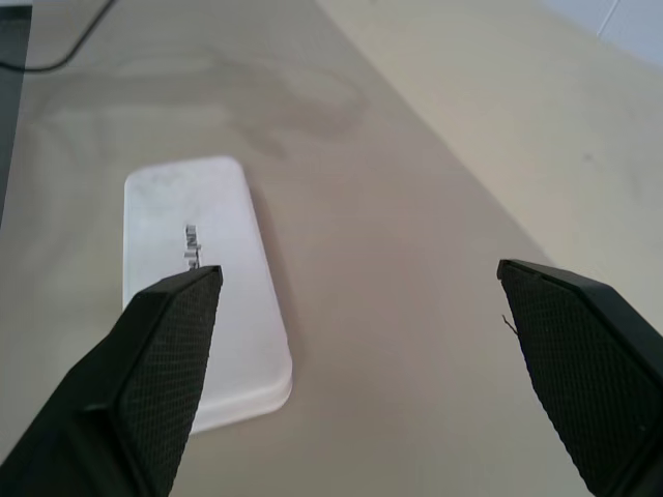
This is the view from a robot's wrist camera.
[INFO] the case at (x=176, y=217) vs point (x=578, y=419) farther: The case at (x=176, y=217)
[INFO] point (x=518, y=309) vs point (x=142, y=395) farther: Point (x=518, y=309)
[INFO] point (x=502, y=272) vs point (x=623, y=329) farther: Point (x=502, y=272)
[INFO] point (x=523, y=320) vs point (x=618, y=339) farther: Point (x=523, y=320)
